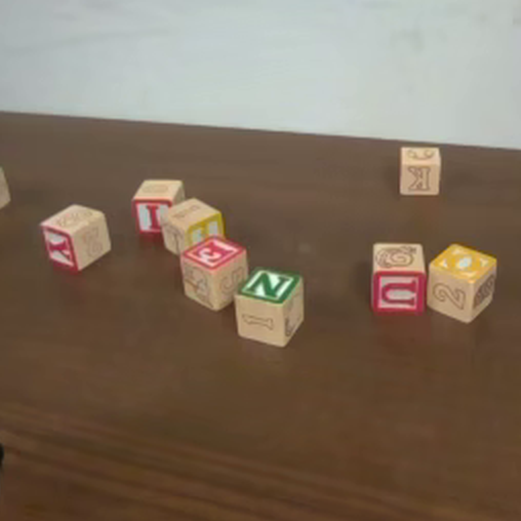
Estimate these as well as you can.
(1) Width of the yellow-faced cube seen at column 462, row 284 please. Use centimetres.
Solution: 4.2 centimetres
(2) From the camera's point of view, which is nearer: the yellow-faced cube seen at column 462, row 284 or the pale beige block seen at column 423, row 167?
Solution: The yellow-faced cube
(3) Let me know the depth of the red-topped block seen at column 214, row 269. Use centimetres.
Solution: 39.6 centimetres
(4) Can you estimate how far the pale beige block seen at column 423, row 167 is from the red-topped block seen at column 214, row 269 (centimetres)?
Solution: 20.4 centimetres
